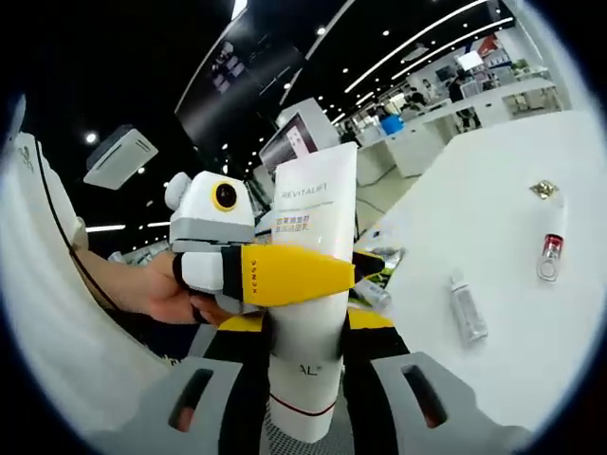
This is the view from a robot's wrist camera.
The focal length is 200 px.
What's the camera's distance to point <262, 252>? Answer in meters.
0.079 meters
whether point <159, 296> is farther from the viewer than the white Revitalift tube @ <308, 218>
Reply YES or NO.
YES
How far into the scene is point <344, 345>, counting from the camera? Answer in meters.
0.082 meters
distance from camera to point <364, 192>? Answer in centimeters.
358.1 centimeters
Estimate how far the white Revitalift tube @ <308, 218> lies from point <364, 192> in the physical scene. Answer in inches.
145.9 inches
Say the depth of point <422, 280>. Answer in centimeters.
28.4 centimeters
